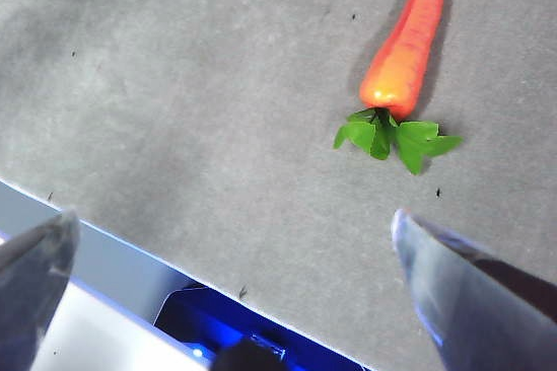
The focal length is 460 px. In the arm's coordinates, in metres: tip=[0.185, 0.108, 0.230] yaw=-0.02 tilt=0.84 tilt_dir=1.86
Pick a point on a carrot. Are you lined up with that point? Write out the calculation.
Carrot: pixel (391, 85)
Spot straight below the gripper: (337, 293)
Offset right in the picture ≈ 0.054 m
Offset up in the picture ≈ 0.136 m
Picture right, in the arm's axes = (cos(yaw), sin(yaw)) = (cos(-0.02), sin(-0.02)) = (1.000, -0.020)
Picture up, in the arm's axes = (-sin(yaw), cos(yaw)) = (0.020, 1.000)
Move = offset right × picture right + offset up × picture up = 0.054 × (1.000, -0.020) + 0.136 × (0.020, 1.000) = (0.057, 0.135) m
Goal = tip + move = (0.185, 0.108) + (0.057, 0.135) = (0.242, 0.243) m
Length of the move = √(0.057² + 0.135²) = 0.147 m
Lined up (within 0.02 m)? 0.147 ≥ 0.02, so no
